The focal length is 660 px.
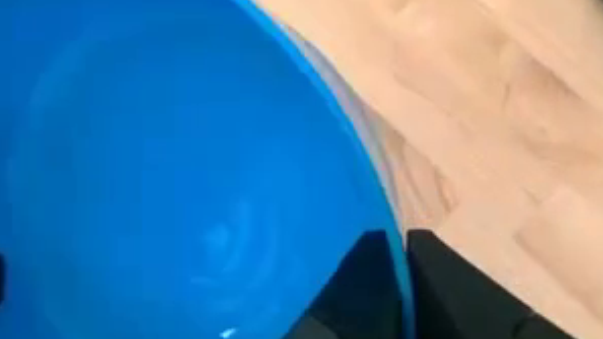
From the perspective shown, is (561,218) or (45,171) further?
(561,218)

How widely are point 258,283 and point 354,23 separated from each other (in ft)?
1.034

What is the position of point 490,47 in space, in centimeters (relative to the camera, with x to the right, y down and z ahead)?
(12.1, -7.8, 41.1)

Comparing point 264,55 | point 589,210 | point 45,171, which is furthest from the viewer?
point 589,210

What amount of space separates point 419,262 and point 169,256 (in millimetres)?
80

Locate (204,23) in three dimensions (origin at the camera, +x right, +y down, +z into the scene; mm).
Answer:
(-20, -30, 136)

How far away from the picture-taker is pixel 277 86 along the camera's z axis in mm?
136

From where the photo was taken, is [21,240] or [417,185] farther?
[417,185]

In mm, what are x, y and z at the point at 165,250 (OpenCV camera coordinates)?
(-31, 19, 156)

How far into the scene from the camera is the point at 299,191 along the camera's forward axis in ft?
0.459

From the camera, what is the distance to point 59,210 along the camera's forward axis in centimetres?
15.7

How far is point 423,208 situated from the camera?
40.1cm

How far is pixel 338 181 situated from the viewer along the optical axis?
5.21 inches

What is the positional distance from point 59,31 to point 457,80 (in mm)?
312

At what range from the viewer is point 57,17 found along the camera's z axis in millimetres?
136

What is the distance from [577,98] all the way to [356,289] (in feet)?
1.163

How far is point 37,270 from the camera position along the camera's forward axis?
0.523 feet

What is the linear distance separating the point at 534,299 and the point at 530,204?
56 mm

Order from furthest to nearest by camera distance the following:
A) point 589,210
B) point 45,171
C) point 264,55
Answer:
point 589,210
point 45,171
point 264,55

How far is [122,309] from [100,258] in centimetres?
1.3

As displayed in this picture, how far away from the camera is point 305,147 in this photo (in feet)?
0.448

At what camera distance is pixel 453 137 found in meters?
0.405

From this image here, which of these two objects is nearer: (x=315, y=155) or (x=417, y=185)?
(x=315, y=155)
